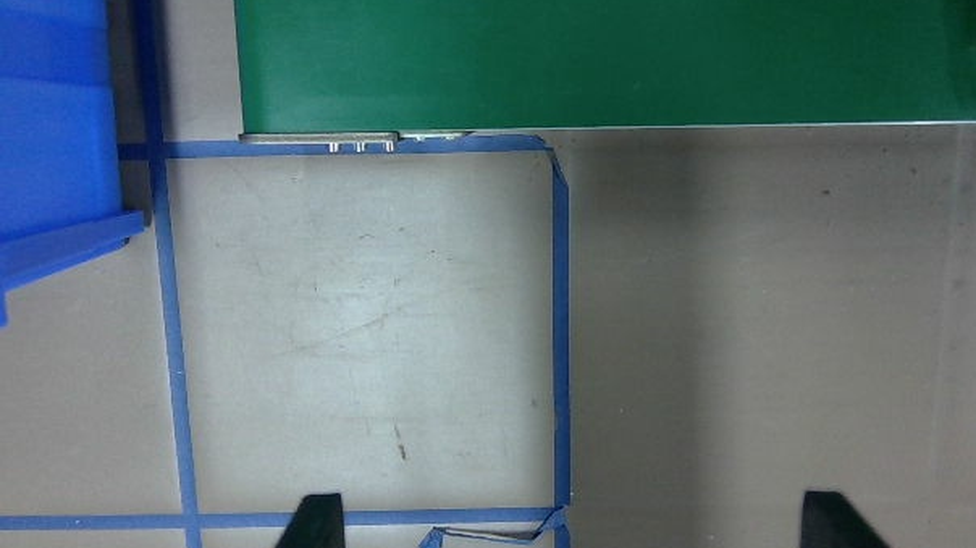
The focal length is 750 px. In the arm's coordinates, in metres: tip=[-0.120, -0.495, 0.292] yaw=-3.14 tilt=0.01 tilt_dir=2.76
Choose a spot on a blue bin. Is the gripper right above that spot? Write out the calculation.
Blue bin: at (62, 219)
Going straight down, the gripper lands at: (538, 274)
Offset right in the image: about -0.247 m
Offset up in the image: about 0.045 m
Image right, in the arm's axes = (cos(yaw), sin(yaw)) = (cos(-3.14), sin(-3.14)) = (-1.000, -0.002)
Image up, in the arm's axes = (-sin(yaw), cos(yaw)) = (0.002, -1.000)
Move = offset right * image right + offset up * image up = -0.247 * (-1.000, -0.002) + 0.045 * (0.002, -1.000) = (0.247, -0.045) m
Goal = tip + move = (-0.120, -0.495) + (0.247, -0.045) = (0.127, -0.540) m
Length of the move = sqrt(0.247^2 + (-0.045)^2) = 0.251 m
Lined up (within 0.02 m)? 0.251 >= 0.02, so no
